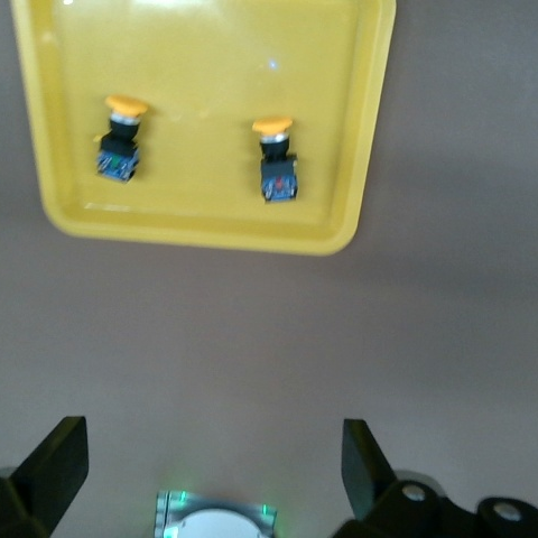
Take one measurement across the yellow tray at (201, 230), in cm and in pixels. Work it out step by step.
True size ≈ 33.5 cm
Edge pixels: (30, 127), (374, 127)
Size in the image = 374 − 30 = 344 px
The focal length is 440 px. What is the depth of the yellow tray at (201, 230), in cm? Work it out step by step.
Distance = focal length × true size / size in the image = 440 × 33.5 / 344 = 42.8 cm
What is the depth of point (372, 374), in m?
0.566
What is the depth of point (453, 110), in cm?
41.9
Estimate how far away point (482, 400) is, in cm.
57.4
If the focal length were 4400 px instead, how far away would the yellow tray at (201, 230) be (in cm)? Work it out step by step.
Distance = focal length × true size / size in the image = 4400 × 33.5 / 344 = 428.5 cm
